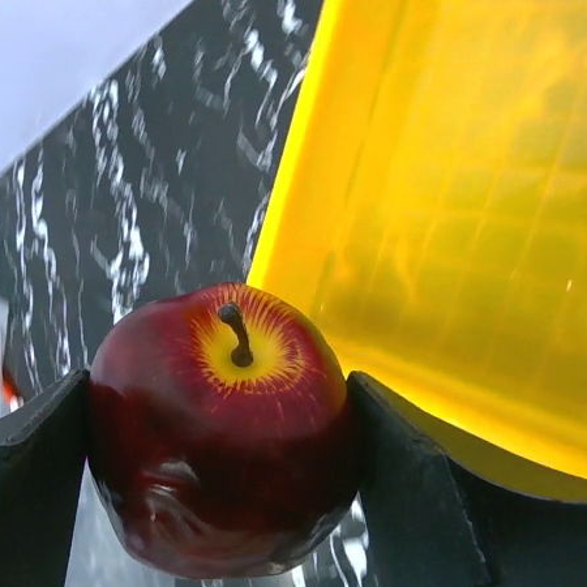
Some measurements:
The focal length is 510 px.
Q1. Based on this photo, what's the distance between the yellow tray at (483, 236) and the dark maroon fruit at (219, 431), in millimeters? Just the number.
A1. 230

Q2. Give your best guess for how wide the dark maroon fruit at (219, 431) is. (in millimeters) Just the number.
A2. 66

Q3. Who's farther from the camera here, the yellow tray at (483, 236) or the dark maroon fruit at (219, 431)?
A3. yellow tray

